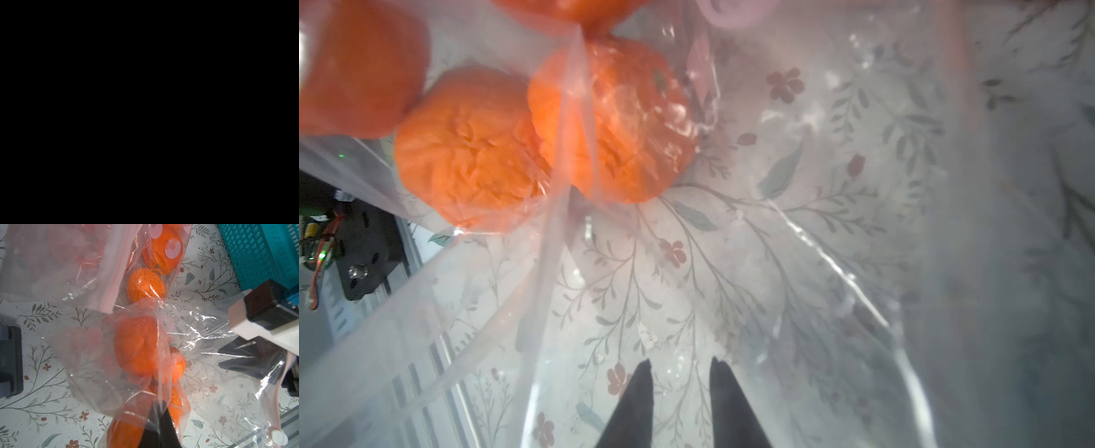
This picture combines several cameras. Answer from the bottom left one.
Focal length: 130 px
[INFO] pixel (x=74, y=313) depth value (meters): 0.25
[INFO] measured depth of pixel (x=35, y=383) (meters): 0.23
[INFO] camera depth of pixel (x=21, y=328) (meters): 0.24
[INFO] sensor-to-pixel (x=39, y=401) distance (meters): 0.23
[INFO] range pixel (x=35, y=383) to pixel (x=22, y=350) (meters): 0.06
